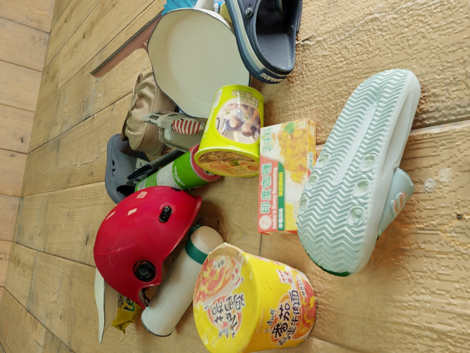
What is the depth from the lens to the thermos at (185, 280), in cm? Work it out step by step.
Edges: (214, 229), (151, 333)
Real span parallel to the image plane ≈ 21.6 cm
Span in pixels = √((214 − 151)² + (333 − 229)²) = 122 px
Focal length ≈ 450 px
Depth = focal length × real span / span in pixels = 450 × 21.6 / 122 = 79.7 cm
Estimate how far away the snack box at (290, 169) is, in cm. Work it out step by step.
Edges: (290, 121), (287, 233)
Real span parallel to the image plane ≈ 15.6 cm
Span in pixels = √((290 − 287)² + (233 − 121)²) = 112 px
Depth = focal length × real span / span in pixels = 450 × 15.6 / 112 = 62.7 cm
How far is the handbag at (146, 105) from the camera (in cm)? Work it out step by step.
Edges: (152, 70), (130, 147)
Real span parallel to the image plane ≈ 18.2 cm
Span in pixels = √((152 − 130)² + (147 − 70)²) = 80 px
Depth = focal length × real span / span in pixels = 450 × 18.2 / 80 = 102.4 cm
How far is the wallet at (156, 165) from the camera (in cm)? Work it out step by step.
Edges: (128, 180), (181, 150)
Real span parallel to the image plane ≈ 12.9 cm
Span in pixels = √((181 − 128)² + (180 − 150)²) = 61 px
Depth = focal length × real span / span in pixels = 450 × 12.9 / 61 = 95.2 cm
